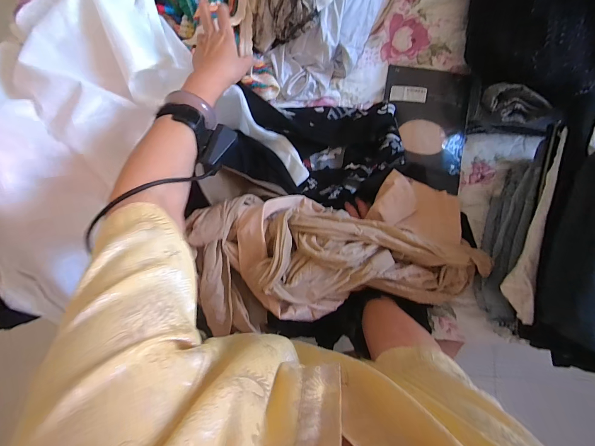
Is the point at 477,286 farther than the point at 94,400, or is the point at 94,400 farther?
the point at 477,286

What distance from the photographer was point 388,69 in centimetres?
61.6

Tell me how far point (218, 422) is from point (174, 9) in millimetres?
684

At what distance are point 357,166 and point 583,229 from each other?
1.092 ft

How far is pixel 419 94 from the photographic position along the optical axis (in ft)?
1.915

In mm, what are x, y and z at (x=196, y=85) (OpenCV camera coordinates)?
(-141, -192, 409)

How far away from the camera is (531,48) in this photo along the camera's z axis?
49.1cm

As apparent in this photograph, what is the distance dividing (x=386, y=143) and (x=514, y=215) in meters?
0.267

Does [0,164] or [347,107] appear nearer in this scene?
[0,164]

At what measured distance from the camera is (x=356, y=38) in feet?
1.918

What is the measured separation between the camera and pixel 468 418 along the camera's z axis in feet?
0.881

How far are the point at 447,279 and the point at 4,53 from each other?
0.801 metres

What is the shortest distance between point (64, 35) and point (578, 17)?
0.846 m

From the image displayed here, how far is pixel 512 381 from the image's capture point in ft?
4.286

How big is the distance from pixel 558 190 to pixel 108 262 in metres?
0.589

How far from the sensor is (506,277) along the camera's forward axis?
0.479 m

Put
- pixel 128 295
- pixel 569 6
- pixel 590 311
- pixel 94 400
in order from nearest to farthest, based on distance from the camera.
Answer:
pixel 94 400 → pixel 128 295 → pixel 590 311 → pixel 569 6

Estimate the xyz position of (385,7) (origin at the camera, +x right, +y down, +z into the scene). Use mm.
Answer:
(186, -456, 621)

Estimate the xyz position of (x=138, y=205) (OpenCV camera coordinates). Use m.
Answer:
(-0.161, -0.017, 0.297)

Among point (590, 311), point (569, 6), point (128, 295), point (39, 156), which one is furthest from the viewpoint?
point (569, 6)

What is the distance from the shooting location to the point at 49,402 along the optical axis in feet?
0.528

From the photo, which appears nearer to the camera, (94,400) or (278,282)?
(94,400)

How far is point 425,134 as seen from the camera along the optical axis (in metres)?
0.574
